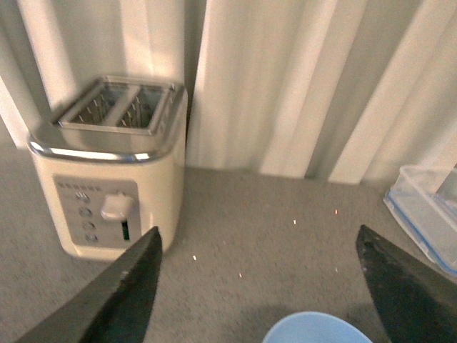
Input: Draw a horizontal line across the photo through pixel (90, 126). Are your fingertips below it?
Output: Yep.
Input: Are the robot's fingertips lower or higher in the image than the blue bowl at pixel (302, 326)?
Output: Higher.
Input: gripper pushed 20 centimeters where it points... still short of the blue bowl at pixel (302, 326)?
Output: Nope.
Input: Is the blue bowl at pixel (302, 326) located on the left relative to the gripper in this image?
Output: Nope.
